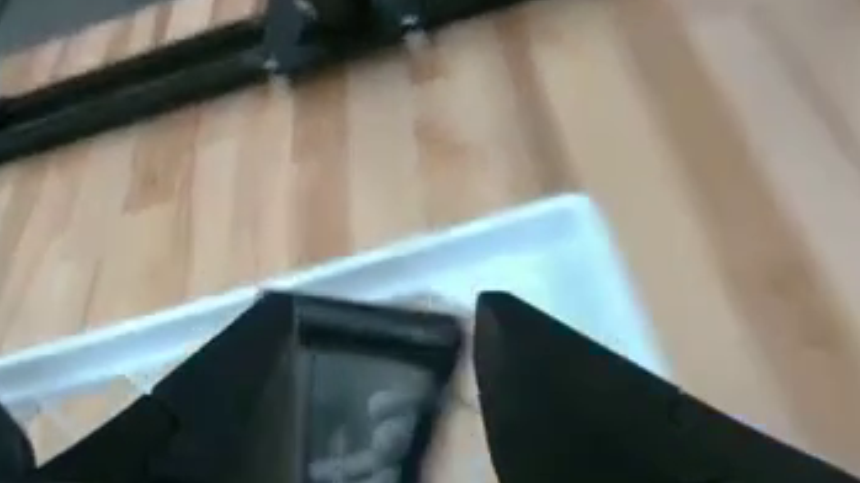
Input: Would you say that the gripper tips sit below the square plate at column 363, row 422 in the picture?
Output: No.
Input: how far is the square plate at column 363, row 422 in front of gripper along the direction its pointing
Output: Approx. 75 millimetres.
